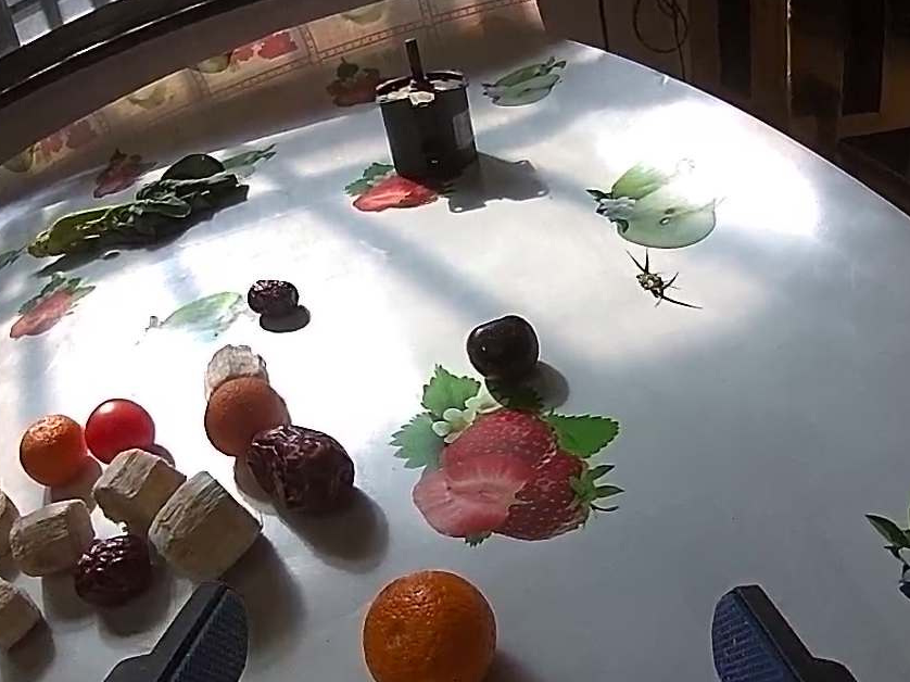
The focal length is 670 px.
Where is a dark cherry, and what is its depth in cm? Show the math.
Position in the image: (502, 350)
Edges: (470, 360), (538, 341)
Apparent span = √((538 - 470)² + (360 - 341)²) = 71 px
Physical span ≈ 2.6 cm
Depth = focal length × physical span / apparent span = 670 × 2.6 / 71 = 24.5 cm
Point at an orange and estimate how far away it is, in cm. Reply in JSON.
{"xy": [430, 619], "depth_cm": 15.6}
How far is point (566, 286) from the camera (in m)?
0.30
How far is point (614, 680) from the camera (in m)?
0.17
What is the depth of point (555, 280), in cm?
30.7
